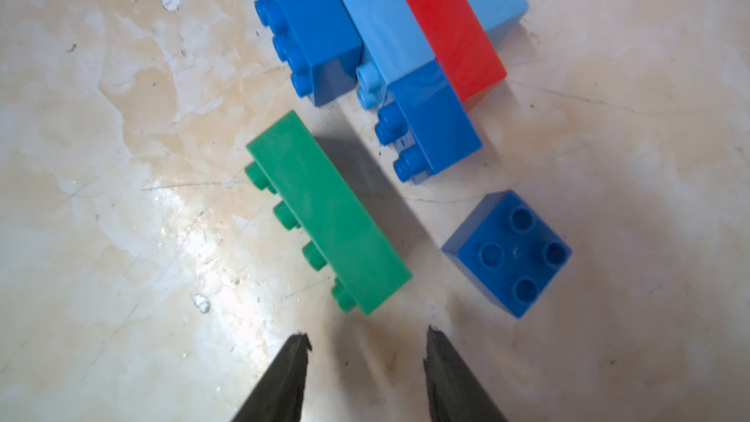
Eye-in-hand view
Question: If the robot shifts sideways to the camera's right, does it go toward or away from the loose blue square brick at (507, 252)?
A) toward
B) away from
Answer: A)

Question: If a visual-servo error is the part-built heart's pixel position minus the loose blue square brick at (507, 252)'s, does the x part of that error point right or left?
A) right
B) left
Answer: B)

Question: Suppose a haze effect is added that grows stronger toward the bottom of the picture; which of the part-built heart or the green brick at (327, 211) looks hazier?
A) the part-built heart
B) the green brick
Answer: B)

